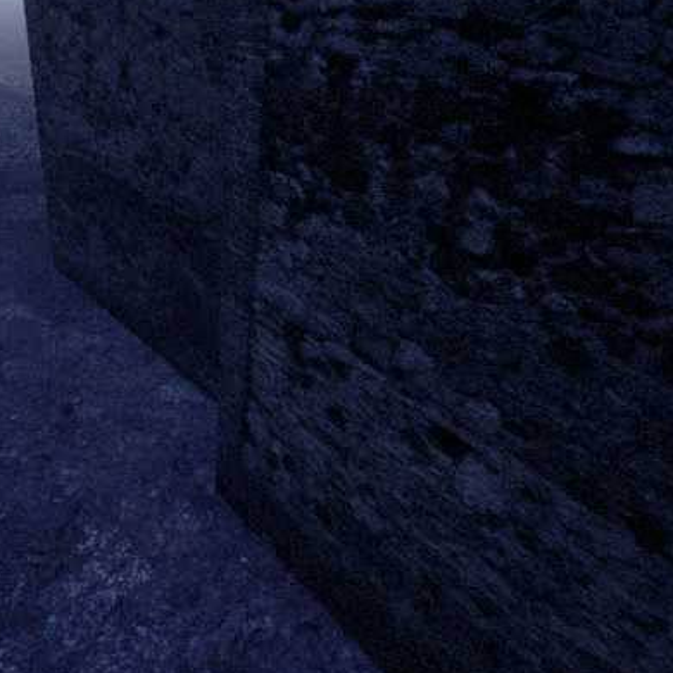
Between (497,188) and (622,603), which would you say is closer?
(497,188)

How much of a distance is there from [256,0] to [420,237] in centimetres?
194

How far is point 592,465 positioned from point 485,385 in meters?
0.61

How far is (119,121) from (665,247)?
6209mm

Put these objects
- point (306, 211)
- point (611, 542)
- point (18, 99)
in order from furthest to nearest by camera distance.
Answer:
point (18, 99) > point (306, 211) > point (611, 542)

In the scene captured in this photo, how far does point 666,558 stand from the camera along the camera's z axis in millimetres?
2795

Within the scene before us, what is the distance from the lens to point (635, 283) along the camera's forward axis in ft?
7.95

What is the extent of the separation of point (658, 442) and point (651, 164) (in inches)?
47.9

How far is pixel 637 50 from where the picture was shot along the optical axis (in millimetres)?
2081

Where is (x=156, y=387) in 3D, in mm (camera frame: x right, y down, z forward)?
(-2384, 618, 7299)

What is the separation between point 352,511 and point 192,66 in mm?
4334

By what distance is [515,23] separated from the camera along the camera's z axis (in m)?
2.34

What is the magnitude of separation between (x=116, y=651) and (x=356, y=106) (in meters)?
4.49

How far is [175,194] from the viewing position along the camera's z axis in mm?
6137

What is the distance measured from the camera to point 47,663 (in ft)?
14.8

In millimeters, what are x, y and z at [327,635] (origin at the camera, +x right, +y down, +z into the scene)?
(-102, 2409, 4996)

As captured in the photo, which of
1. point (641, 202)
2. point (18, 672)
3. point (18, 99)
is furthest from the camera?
point (18, 99)

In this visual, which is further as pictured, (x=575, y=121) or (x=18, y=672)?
(x=18, y=672)

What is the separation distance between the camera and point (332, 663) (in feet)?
15.8

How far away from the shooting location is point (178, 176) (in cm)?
596

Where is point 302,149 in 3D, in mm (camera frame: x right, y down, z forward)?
(-227, -1254, 3507)

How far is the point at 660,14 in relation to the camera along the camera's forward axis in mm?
1989

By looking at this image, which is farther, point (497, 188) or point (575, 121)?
point (497, 188)
